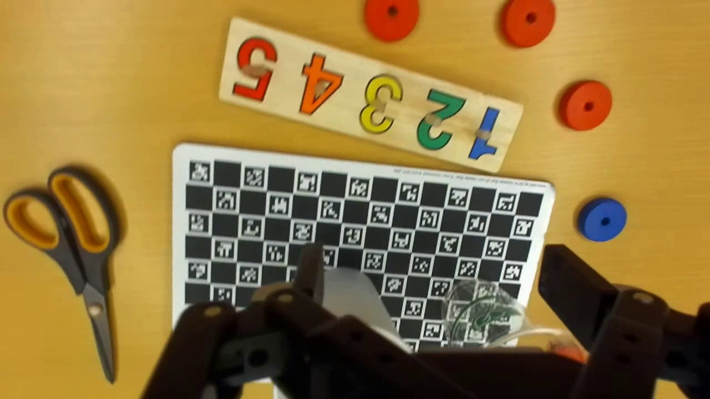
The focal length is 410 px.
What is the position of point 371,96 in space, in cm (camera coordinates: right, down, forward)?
(1.1, -7.6, 29.3)

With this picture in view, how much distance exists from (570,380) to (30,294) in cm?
40.3

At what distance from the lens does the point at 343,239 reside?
327 mm

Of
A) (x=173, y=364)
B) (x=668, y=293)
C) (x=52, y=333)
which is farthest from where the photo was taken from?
(x=668, y=293)

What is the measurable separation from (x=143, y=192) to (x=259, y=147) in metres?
0.096

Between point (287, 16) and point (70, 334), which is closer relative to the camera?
point (287, 16)

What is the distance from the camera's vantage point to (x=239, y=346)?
108 millimetres

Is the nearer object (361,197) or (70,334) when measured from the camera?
(361,197)

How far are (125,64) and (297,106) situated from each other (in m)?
0.121

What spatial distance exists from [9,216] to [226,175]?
163mm

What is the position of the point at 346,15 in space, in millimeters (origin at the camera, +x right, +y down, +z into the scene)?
(-7, -129, 281)

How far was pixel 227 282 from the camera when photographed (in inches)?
12.93

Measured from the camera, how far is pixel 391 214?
324 mm

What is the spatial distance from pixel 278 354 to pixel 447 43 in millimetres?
252

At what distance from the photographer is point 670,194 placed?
344 millimetres

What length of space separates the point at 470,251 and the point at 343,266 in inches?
4.19

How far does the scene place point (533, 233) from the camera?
33.8 centimetres

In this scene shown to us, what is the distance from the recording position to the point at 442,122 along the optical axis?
300mm

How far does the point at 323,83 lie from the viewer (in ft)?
0.947

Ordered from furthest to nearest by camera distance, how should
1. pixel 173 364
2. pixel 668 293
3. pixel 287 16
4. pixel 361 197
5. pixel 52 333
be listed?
pixel 668 293 > pixel 52 333 > pixel 361 197 > pixel 287 16 > pixel 173 364

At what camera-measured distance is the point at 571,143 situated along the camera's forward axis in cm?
32.3

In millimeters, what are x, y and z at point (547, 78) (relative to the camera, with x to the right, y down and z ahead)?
(142, -93, 304)

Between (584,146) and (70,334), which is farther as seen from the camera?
(70,334)
